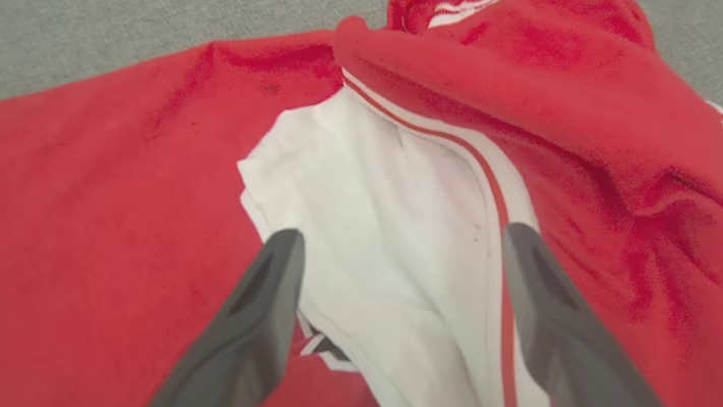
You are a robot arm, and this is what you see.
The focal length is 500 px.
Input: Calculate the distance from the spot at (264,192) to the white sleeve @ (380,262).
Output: 49 millimeters
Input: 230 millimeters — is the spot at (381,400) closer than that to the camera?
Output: yes
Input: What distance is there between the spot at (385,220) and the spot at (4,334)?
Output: 125 millimeters
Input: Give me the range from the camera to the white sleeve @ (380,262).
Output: 172 millimeters
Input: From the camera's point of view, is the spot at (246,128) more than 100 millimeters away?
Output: yes
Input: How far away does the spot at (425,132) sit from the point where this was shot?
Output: 177 millimeters
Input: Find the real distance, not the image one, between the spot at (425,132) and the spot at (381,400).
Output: 91 millimeters
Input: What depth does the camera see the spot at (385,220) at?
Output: 173 millimeters
